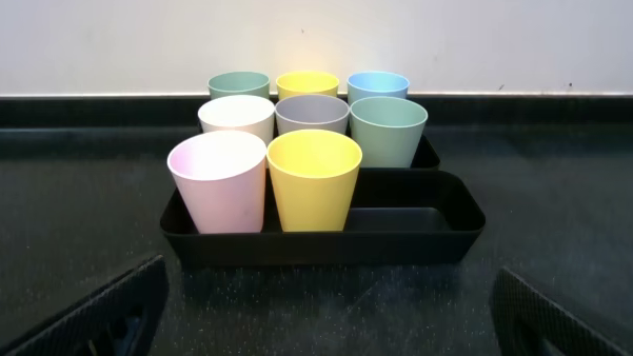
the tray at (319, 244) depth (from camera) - 0.27 m
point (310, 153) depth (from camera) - 0.29 m
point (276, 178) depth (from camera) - 0.25 m
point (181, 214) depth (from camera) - 0.30 m
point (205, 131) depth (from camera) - 0.34 m
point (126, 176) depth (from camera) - 0.40 m
